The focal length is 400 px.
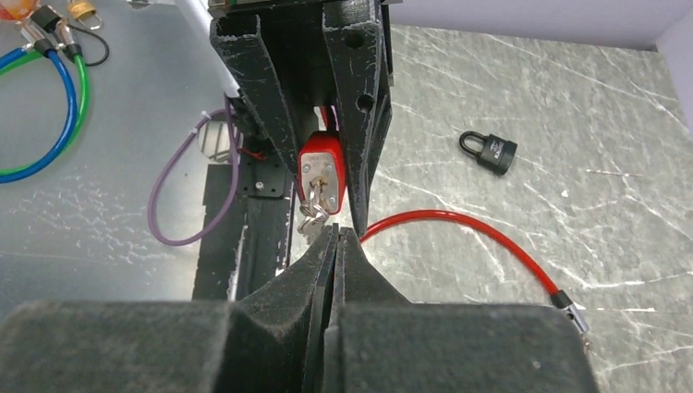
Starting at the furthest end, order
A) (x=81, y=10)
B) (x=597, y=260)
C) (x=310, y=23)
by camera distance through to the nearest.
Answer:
(x=81, y=10)
(x=597, y=260)
(x=310, y=23)

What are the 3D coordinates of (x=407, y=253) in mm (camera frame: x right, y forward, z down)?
(88, 586, 83)

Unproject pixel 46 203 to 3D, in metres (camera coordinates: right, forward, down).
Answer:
(-0.419, 0.562, 0.010)

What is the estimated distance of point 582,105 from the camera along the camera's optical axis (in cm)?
71.3

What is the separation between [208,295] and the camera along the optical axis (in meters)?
0.538

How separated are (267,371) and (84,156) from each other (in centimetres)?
66.6

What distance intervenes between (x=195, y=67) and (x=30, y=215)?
32.2cm

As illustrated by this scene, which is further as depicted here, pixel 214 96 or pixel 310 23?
pixel 214 96

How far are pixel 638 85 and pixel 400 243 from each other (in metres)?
0.574

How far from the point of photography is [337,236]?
130mm

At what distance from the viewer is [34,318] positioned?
0.110 ft

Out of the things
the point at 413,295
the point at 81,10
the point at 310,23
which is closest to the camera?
the point at 310,23

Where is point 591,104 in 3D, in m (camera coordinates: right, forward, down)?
(0.449, 0.716, -0.167)

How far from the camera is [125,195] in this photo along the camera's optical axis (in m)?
0.576

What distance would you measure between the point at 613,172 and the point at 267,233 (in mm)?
581

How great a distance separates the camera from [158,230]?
1.820ft

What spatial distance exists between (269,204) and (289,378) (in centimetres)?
54.5

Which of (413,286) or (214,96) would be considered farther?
(214,96)

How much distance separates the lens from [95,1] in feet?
2.280

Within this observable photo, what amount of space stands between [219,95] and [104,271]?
12.09 inches

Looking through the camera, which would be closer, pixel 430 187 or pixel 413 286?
pixel 413 286

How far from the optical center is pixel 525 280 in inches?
23.12

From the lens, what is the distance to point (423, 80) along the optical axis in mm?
700
